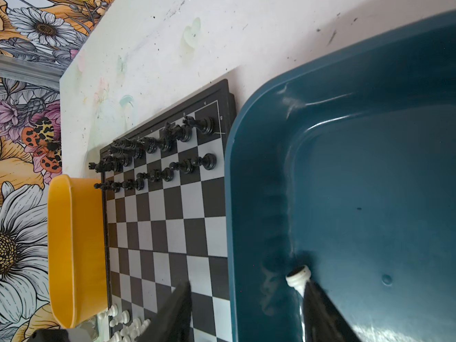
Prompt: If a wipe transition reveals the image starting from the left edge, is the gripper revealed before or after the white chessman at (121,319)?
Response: after

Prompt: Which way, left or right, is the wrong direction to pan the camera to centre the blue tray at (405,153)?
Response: left

